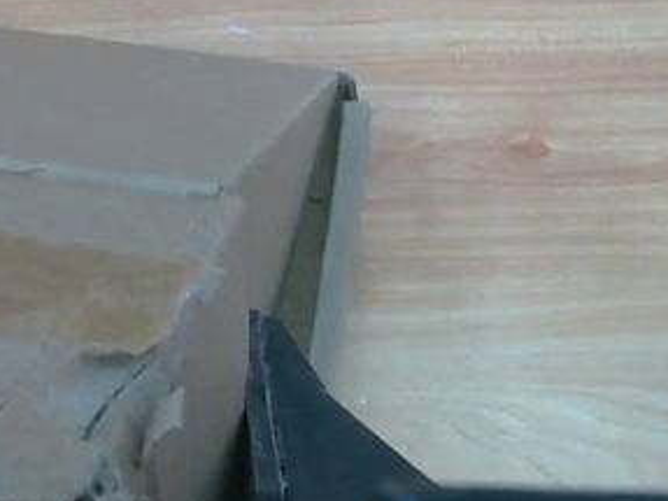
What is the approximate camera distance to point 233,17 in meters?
0.27

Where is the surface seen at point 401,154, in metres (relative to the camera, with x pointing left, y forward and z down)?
(-0.016, 0.259, -0.024)

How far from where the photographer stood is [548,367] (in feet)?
0.81

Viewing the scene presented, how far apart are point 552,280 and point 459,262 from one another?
23mm

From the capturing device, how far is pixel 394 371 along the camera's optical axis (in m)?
0.25

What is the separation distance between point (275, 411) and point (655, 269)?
17.2 centimetres

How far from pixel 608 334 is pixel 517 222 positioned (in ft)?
0.11

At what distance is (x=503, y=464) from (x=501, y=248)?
5.2 centimetres

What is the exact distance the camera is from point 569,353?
24.8 cm

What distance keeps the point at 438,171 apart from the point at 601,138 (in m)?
0.04

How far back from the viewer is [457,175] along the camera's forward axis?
0.846 ft

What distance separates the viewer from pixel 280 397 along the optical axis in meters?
0.11

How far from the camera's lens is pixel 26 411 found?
73 mm

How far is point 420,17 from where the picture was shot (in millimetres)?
268

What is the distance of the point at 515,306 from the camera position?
0.822ft

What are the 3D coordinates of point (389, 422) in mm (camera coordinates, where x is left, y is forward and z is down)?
(-12, 243, 41)

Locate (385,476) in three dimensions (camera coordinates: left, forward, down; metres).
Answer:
(-0.004, 0.090, 0.020)
